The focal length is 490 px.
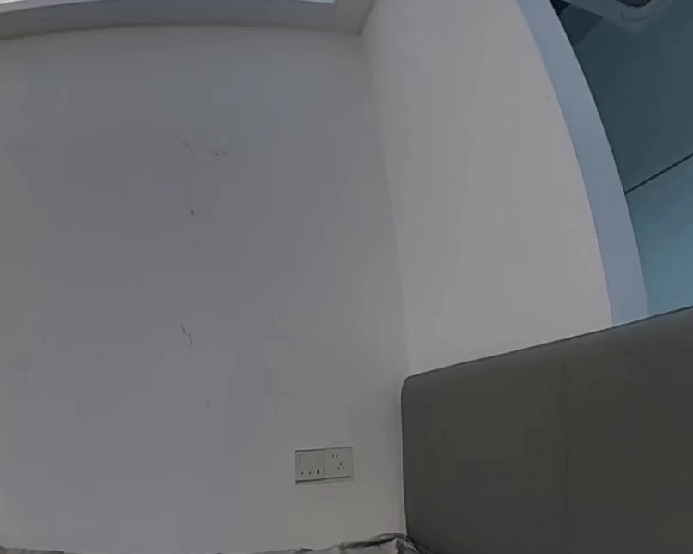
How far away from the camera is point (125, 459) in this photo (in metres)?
1.203

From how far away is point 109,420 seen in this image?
1221 mm

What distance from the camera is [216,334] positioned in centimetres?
138.8

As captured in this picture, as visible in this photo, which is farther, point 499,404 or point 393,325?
point 393,325

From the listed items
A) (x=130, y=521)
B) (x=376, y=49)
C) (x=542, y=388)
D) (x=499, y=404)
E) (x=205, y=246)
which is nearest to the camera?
(x=542, y=388)

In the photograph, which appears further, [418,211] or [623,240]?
[418,211]

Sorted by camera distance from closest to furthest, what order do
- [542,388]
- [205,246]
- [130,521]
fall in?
[542,388] → [130,521] → [205,246]

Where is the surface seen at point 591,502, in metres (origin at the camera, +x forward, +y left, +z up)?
(0.660, -0.401, -0.327)

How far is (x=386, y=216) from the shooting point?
166.6 cm

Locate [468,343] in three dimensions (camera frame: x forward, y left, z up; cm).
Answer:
(120.9, -31.0, -16.0)

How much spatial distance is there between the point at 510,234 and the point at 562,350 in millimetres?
342

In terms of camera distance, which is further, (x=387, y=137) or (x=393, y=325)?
(x=387, y=137)

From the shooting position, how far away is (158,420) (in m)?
1.264

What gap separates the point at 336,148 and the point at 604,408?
4.187 ft

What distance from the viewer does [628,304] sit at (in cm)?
78.6

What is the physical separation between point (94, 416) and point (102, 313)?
0.306m

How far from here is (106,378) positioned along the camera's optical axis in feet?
4.114

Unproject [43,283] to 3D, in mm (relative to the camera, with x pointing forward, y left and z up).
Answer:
(1274, 904, 2)

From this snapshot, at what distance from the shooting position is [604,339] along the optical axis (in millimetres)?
695

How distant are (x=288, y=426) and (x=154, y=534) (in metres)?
0.508

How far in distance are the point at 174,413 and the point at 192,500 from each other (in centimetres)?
25.8

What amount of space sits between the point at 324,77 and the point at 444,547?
1.610 metres

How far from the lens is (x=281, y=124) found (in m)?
1.663
